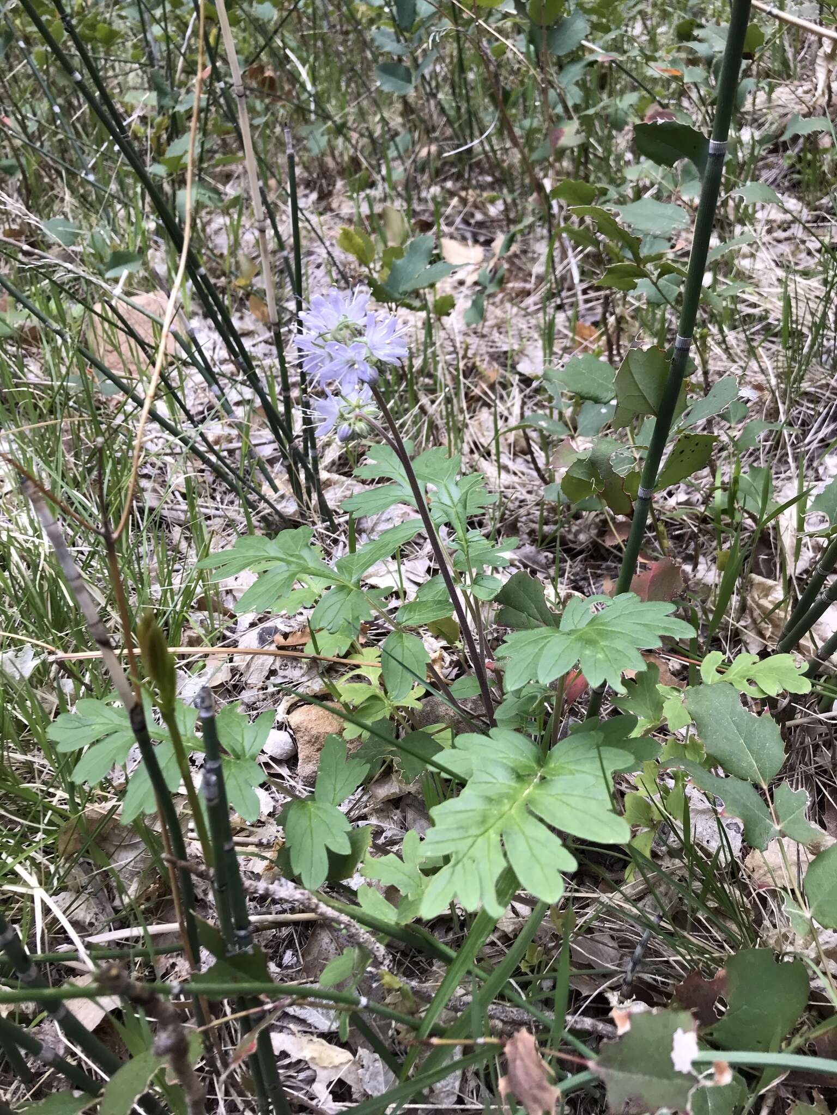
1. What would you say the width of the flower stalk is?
0.3 centimetres
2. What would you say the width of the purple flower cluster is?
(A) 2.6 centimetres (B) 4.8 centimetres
B
